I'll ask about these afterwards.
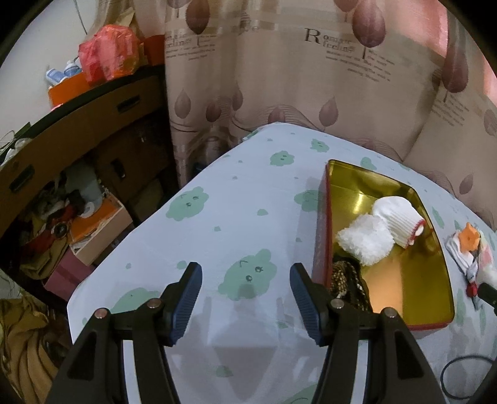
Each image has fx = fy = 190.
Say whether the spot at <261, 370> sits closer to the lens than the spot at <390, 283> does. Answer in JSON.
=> {"answer": true}
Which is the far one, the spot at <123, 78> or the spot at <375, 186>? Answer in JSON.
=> {"answer": "spot at <123, 78>"}
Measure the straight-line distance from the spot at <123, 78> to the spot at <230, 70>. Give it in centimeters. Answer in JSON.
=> {"answer_cm": 35.1}
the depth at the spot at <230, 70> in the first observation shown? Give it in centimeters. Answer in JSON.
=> {"answer_cm": 45.4}
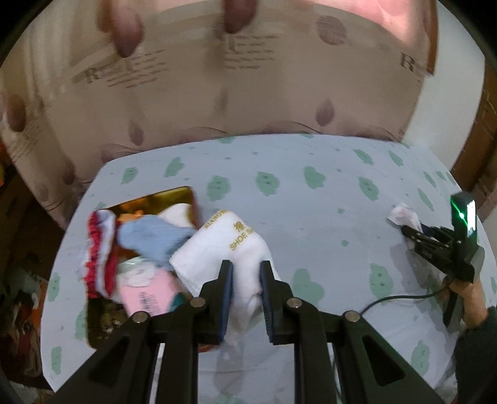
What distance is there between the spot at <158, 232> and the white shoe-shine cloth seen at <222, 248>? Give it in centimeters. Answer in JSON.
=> {"answer_cm": 10.9}
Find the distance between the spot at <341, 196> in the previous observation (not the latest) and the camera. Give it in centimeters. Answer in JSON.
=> {"answer_cm": 27.3}
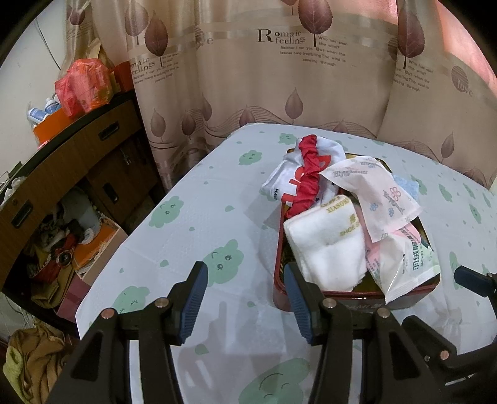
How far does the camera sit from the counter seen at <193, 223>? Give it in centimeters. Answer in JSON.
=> {"answer_cm": 25.7}
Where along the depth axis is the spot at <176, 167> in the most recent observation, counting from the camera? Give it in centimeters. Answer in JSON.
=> {"answer_cm": 67.1}
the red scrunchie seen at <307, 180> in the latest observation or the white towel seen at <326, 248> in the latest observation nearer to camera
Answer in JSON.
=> {"answer": "white towel"}
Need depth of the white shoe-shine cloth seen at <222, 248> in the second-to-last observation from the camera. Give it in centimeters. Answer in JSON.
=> {"answer_cm": 12.7}
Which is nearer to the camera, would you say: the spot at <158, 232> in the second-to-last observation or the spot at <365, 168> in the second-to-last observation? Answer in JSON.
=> {"answer": "spot at <158, 232> in the second-to-last observation"}
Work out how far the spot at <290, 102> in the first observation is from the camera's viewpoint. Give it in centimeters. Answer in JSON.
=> {"answer_cm": 45.8}
